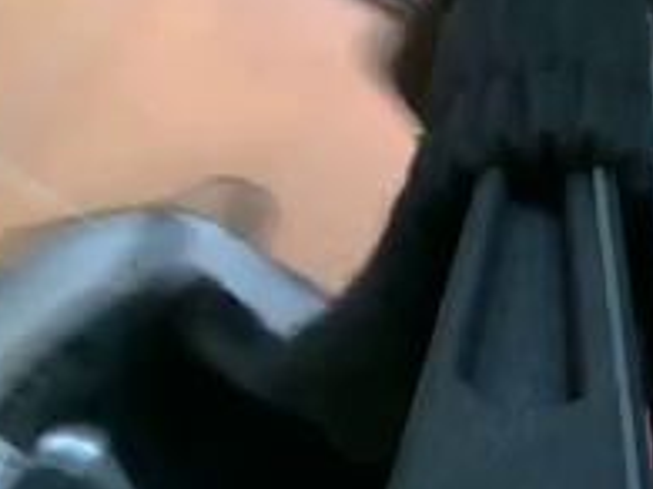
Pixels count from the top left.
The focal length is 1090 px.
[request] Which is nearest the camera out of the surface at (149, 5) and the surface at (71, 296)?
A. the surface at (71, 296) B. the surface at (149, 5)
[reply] A. the surface at (71, 296)
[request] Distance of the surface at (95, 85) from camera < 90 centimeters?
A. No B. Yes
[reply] A. No
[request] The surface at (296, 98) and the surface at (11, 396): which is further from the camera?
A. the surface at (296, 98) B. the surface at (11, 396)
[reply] A. the surface at (296, 98)
